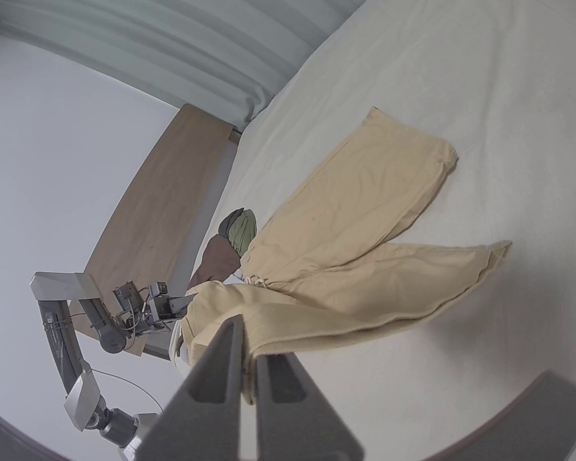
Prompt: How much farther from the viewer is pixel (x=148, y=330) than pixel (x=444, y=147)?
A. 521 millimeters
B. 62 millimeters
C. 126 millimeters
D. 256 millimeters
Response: D

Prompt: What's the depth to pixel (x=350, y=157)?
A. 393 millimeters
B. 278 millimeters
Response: A

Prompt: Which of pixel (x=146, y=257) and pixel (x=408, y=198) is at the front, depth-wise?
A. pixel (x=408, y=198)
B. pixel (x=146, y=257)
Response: A

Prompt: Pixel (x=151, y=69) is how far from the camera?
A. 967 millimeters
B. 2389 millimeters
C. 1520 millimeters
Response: A

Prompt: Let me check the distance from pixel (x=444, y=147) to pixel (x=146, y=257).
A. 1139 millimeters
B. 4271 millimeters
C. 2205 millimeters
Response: A

